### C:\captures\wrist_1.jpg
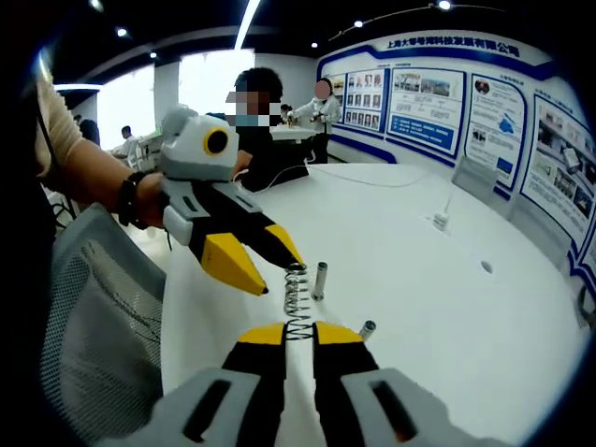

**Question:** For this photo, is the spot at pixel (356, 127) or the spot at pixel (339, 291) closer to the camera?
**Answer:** the spot at pixel (339, 291)

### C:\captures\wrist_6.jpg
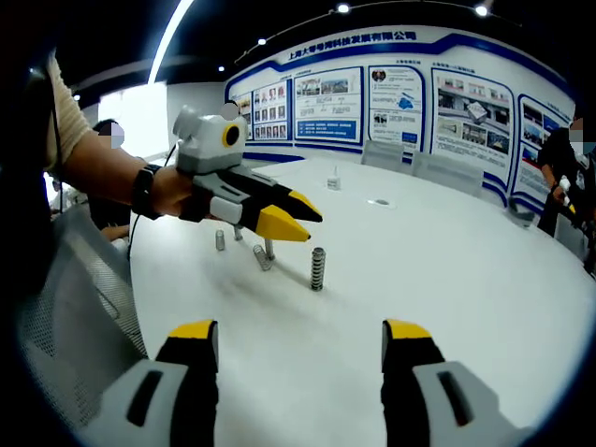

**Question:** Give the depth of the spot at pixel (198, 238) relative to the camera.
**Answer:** roughly 351 millimeters

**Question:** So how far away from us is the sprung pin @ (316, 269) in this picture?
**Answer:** roughly 222 millimeters

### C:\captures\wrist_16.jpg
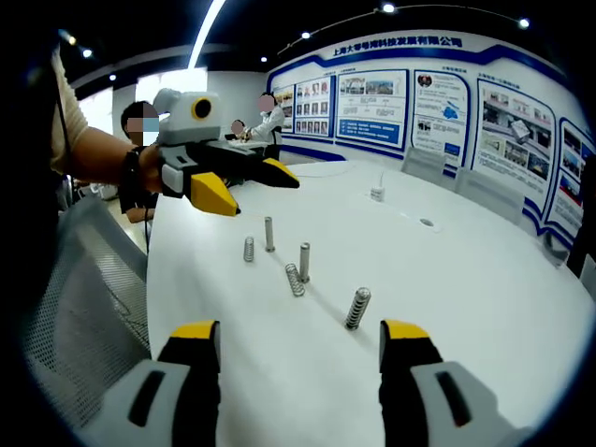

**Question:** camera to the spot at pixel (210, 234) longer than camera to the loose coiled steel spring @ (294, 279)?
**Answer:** yes

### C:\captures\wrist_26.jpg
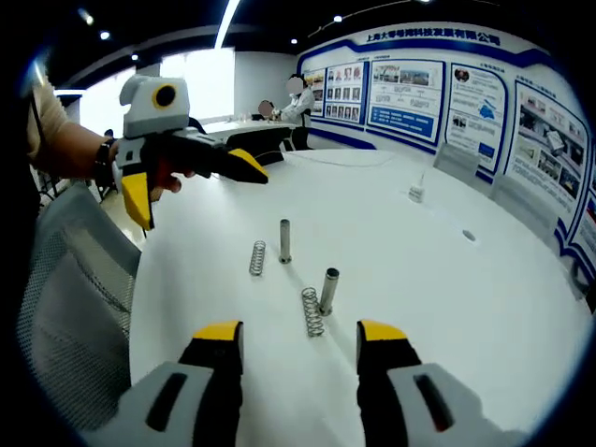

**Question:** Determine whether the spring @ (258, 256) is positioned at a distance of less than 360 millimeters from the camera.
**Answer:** yes

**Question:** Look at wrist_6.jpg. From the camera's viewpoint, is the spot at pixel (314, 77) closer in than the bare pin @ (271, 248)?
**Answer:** no

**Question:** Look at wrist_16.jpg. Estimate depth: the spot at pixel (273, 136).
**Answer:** roughly 2372 millimeters

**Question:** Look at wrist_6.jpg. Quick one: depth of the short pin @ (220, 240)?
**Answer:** roughly 329 millimeters

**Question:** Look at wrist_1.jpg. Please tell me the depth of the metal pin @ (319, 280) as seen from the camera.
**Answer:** roughly 224 millimeters

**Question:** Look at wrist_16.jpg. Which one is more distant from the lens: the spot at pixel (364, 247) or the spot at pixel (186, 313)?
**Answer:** the spot at pixel (364, 247)

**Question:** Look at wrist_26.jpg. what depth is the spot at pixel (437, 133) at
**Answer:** roughly 1593 millimeters

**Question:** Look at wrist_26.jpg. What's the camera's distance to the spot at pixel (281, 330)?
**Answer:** roughly 166 millimeters

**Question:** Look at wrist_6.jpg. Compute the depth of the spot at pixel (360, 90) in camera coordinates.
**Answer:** roughly 1890 millimeters

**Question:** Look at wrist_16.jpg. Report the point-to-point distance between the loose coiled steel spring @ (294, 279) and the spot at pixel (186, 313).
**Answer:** roughly 149 millimeters

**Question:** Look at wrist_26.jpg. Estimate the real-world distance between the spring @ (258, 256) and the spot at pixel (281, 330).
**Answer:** roughly 110 millimeters

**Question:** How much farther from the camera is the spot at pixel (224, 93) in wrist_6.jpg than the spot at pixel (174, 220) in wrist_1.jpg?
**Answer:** 3779 millimeters

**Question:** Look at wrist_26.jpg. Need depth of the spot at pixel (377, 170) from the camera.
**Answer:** roughly 623 millimeters

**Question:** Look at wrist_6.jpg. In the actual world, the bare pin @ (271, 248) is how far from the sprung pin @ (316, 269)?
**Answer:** roughly 92 millimeters

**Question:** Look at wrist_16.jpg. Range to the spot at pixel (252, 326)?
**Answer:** roughly 190 millimeters

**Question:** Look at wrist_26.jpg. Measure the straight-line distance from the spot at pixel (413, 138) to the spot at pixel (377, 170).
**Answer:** roughly 1902 millimeters

